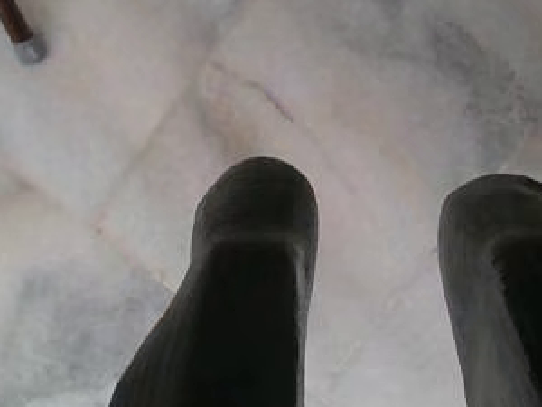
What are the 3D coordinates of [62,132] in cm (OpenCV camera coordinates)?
(-20.2, -6.9, 73.7)

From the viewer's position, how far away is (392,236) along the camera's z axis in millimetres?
662

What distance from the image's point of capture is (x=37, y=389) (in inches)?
29.66

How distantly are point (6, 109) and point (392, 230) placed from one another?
15.78 inches

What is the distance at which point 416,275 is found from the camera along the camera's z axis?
0.66 m

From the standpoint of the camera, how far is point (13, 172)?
75.2 centimetres

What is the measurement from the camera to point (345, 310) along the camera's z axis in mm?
675

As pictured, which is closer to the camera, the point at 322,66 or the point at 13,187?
the point at 322,66

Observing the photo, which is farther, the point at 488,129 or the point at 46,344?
the point at 46,344

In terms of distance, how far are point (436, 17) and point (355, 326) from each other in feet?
0.94

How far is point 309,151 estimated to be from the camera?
677mm

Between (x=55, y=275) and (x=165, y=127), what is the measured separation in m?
0.18

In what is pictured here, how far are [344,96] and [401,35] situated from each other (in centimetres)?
7.6

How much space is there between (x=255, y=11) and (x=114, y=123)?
0.570 ft

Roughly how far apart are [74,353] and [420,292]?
34.0 cm

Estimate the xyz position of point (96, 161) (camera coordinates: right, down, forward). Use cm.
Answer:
(-16.7, -4.1, 72.8)

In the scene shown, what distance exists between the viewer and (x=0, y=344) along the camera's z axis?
2.498 feet

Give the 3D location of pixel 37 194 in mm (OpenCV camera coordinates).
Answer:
(-228, -10, 746)

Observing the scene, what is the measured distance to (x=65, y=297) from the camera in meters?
0.74

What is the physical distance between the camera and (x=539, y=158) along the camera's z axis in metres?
0.63

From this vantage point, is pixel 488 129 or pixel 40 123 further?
pixel 40 123
